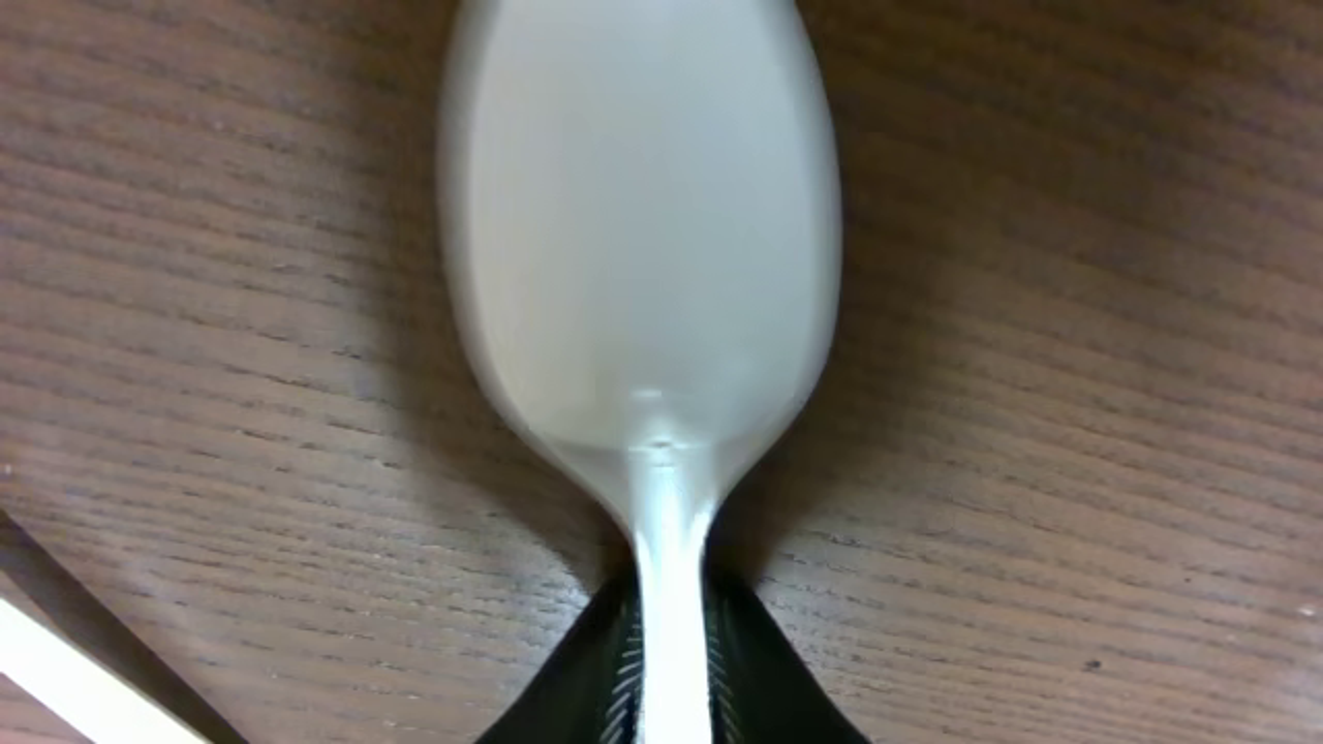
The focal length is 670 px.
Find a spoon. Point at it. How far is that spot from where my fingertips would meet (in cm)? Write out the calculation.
Where the fingertips would meet: at (660, 610), depth ~ 9.5 cm
Spoon: at (641, 207), depth ~ 6.5 cm
Ahead = object depth - fingertip depth = 6.5 - 9.5 = -3.0 cm
Right of the fingertips ~ -0.2 cm
Down from the fingertips ~ -5.0 cm
Straight-line distance = sqrt(ahead**2 + right**2 + down**2) = sqrt((-3.0)**2 + (-0.2)**2 + (-5.0)**2) = 5.8 cm
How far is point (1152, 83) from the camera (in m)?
0.062
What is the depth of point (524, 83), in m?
0.060
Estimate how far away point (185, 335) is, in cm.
7.4
